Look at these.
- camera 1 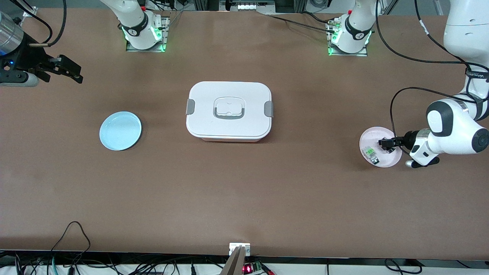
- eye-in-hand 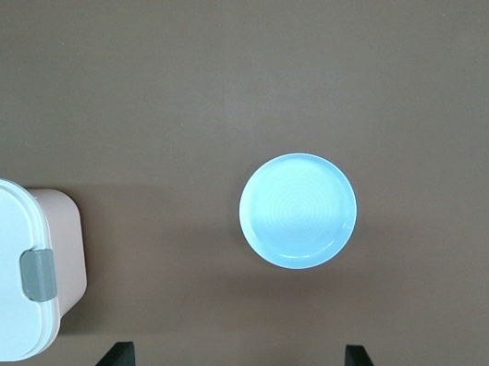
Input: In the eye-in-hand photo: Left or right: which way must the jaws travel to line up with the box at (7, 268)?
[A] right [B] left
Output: [B] left
